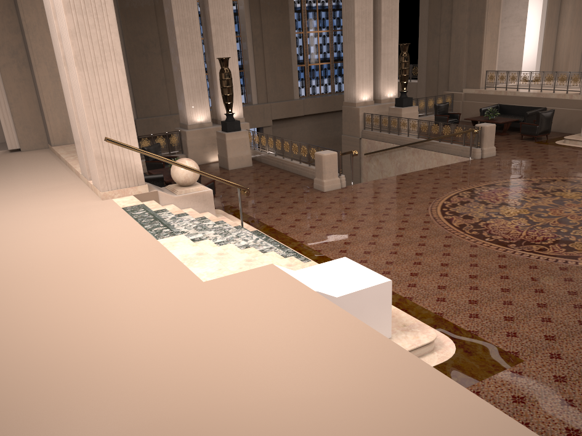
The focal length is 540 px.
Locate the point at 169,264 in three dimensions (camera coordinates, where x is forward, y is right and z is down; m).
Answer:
(5.80, -1.31, 0.50)

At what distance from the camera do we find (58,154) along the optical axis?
12.4 meters

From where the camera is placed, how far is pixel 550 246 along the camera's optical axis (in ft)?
26.9

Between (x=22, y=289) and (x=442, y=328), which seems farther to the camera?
(x=442, y=328)

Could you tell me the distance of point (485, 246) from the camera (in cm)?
833

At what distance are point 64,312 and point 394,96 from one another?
16032mm

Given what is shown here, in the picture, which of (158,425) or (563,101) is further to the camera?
(563,101)

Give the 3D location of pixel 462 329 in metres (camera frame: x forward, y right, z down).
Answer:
(5.97, 1.93, 1.24)

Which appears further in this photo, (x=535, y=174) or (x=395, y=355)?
(x=535, y=174)

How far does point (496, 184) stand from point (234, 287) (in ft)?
27.7

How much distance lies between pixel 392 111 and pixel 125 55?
10.2m

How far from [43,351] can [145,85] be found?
1867 cm

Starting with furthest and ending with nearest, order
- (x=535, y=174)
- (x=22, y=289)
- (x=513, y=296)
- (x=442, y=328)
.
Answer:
(x=535, y=174) > (x=513, y=296) > (x=442, y=328) > (x=22, y=289)

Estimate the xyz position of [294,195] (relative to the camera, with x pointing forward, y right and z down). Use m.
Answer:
(11.95, 0.07, -0.48)

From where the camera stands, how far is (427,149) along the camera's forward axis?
1572 cm

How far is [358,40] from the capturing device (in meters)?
17.8

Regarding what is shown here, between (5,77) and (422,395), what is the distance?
13.3 m

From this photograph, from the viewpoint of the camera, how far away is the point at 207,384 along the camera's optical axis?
11.8ft

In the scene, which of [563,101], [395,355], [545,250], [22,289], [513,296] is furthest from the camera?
[563,101]

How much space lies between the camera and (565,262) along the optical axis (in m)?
7.58

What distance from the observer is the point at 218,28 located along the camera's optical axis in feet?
51.0

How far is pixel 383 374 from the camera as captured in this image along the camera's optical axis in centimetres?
358

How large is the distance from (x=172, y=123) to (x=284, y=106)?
16.5 ft
